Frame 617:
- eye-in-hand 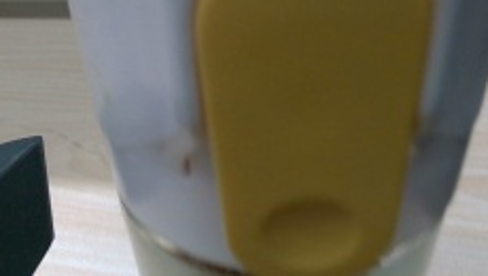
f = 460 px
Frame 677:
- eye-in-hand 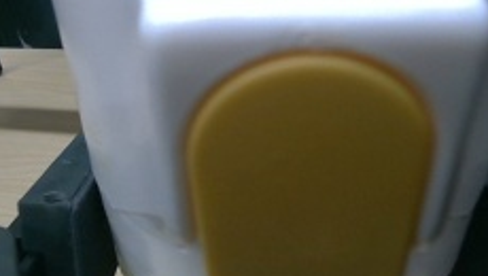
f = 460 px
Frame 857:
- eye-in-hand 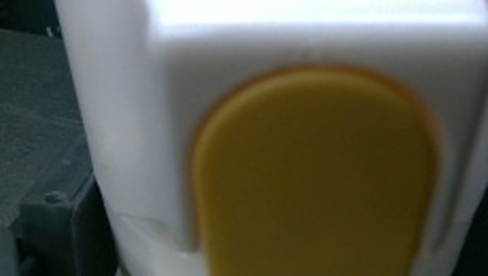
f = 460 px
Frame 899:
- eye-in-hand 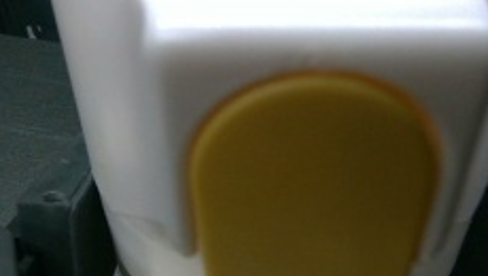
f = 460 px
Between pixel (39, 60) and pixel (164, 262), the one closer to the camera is pixel (164, 262).
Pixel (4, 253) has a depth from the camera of 0.06 meters.
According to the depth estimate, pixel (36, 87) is 0.27 meters from the camera.
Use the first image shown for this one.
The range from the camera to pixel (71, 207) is 0.15 meters.
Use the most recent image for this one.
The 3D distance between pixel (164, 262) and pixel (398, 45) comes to 0.04 meters.
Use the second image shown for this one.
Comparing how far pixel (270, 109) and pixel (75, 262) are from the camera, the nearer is pixel (270, 109).
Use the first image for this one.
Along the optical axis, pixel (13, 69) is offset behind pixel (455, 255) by 0.11 meters.
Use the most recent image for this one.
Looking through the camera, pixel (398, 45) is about 0.04 meters away.
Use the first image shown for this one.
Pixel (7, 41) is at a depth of 0.26 meters.
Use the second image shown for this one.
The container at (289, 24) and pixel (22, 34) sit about 1.91 meters from each other.
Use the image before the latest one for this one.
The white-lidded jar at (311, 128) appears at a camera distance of 0.05 meters.
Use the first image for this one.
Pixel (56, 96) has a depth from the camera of 0.21 meters.
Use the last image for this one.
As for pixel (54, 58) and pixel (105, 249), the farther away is pixel (54, 58).
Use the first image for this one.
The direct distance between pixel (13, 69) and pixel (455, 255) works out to 0.22 meters.
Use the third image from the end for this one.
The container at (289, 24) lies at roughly 0.04 meters from the camera.
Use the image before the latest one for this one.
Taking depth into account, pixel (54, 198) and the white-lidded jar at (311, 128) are 0.04 meters apart.
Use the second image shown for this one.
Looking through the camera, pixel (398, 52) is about 0.04 meters away.
